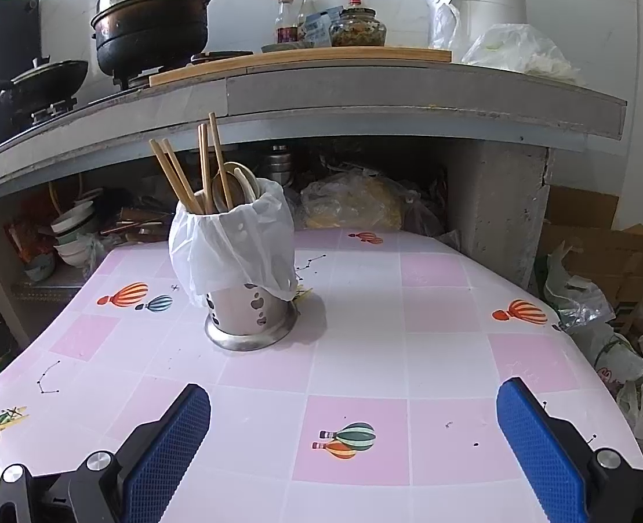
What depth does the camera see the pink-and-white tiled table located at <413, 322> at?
42.4 centimeters.

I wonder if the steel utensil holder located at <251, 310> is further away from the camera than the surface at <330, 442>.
Yes.

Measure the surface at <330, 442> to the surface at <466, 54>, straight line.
58.7 centimeters.

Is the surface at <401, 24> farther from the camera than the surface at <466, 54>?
Yes.

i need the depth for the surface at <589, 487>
4.9 centimeters.

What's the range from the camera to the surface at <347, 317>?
44.4 centimeters.

